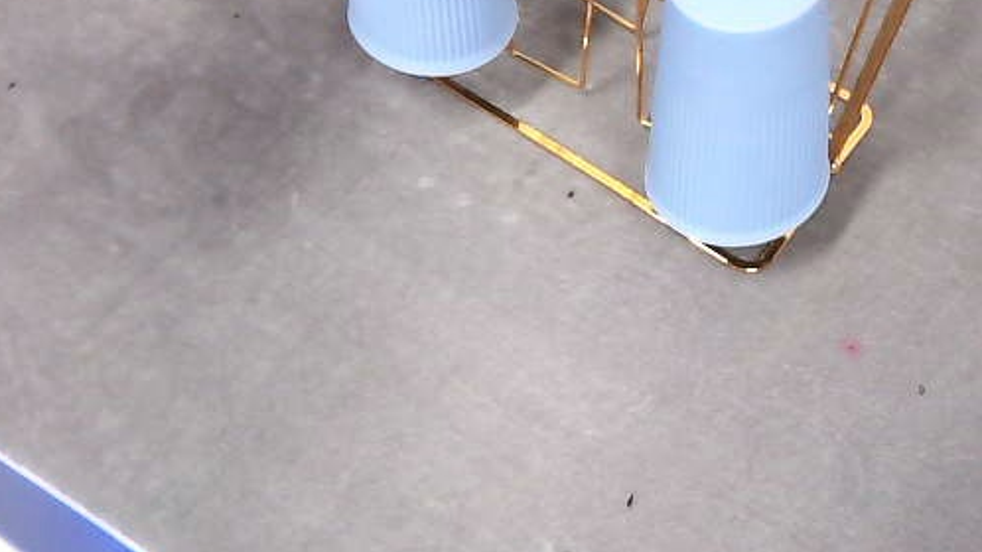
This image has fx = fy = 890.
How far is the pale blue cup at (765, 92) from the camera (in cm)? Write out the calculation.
Physical size ~ 6.5 cm
Edges: (655, 92), (827, 92)
Size in pixels = 827 - 655 = 172 px
Depth = focal length * physical size / size in pixels = 890 * 6.5 / 172 = 33.6 cm
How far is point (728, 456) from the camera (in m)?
0.401
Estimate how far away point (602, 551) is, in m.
0.383
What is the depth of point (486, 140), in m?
0.463
